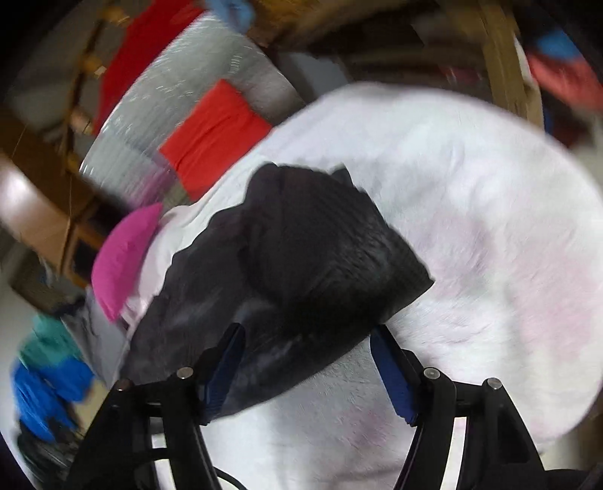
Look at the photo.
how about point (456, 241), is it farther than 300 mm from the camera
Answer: no
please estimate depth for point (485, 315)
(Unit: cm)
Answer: Roughly 12.0 cm.
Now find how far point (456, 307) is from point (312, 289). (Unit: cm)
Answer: I'd say 10.3 cm.
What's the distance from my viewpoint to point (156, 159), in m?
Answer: It's about 0.815 m away.
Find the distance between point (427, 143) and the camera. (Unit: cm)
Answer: Roughly 22.8 cm.
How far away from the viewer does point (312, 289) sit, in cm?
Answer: Maybe 14.0 cm.
